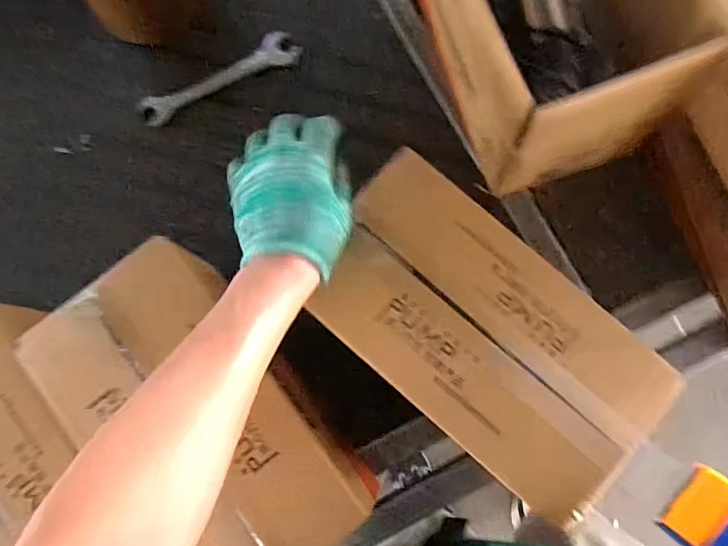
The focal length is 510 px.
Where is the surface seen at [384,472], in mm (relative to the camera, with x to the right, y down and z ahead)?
(24, 230, 569)

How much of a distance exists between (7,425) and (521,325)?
0.49m

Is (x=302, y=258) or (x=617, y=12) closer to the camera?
(x=302, y=258)

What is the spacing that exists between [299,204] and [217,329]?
0.384ft

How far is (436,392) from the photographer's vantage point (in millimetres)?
446

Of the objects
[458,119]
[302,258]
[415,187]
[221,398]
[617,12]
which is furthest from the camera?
[458,119]

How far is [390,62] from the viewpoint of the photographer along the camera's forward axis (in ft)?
2.23

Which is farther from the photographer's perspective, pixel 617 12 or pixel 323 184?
pixel 617 12

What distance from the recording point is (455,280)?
462 mm

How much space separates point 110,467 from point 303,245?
204mm

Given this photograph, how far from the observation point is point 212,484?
0.34 meters

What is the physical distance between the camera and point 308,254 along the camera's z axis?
415 millimetres

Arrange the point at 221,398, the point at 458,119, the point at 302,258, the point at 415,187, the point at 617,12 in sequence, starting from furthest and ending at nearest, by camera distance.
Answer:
the point at 458,119, the point at 617,12, the point at 415,187, the point at 302,258, the point at 221,398

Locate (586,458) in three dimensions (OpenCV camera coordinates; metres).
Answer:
(0.186, 0.155, 0.407)

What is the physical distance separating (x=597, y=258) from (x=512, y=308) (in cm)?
21.0

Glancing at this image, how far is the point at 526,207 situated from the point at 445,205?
0.598 feet

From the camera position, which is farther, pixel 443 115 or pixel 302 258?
pixel 443 115

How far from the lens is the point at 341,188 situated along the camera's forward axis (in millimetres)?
450

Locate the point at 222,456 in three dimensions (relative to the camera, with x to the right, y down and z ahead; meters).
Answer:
(-0.097, 0.126, 0.346)

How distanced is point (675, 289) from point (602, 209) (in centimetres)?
12.6

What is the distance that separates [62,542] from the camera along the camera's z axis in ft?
0.89

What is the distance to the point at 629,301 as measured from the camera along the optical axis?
1.938 ft

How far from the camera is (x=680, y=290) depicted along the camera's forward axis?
0.58 meters
